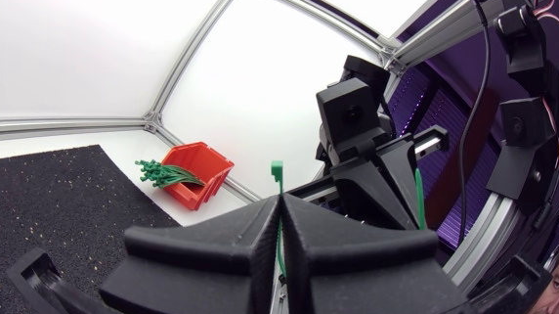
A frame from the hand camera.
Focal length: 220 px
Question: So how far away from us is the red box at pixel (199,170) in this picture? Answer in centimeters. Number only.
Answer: 73.4

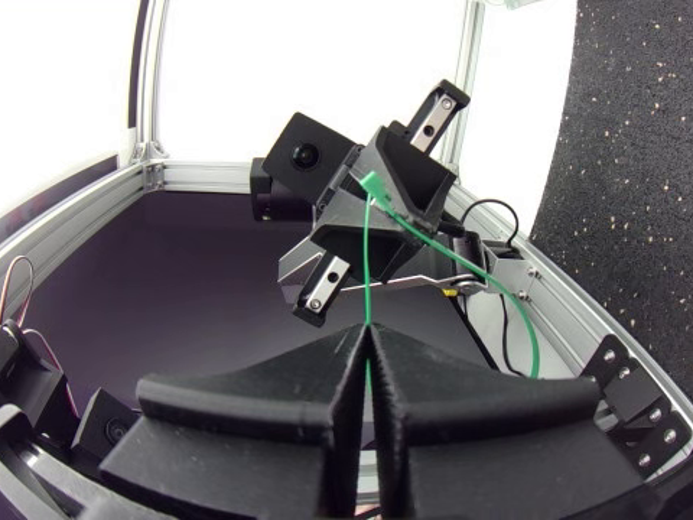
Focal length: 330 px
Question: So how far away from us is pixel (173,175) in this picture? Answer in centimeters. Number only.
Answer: 69.2

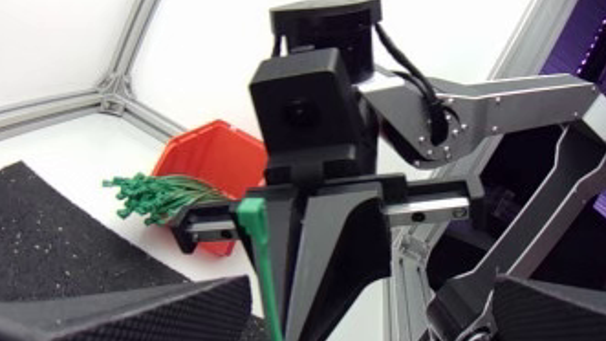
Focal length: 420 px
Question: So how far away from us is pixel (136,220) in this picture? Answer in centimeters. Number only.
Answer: 56.2

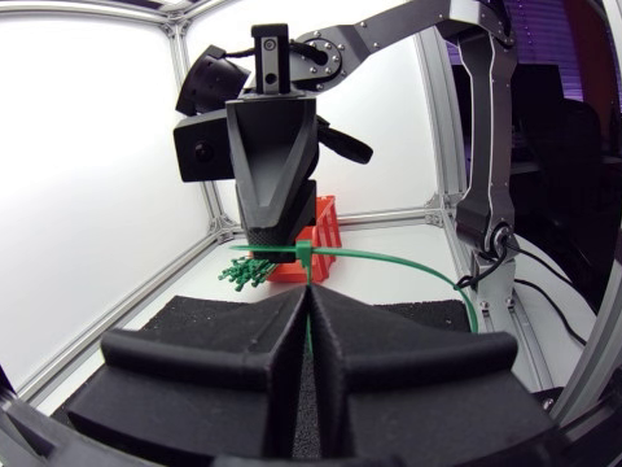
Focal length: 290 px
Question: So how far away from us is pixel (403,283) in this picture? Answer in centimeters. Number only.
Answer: 52.7

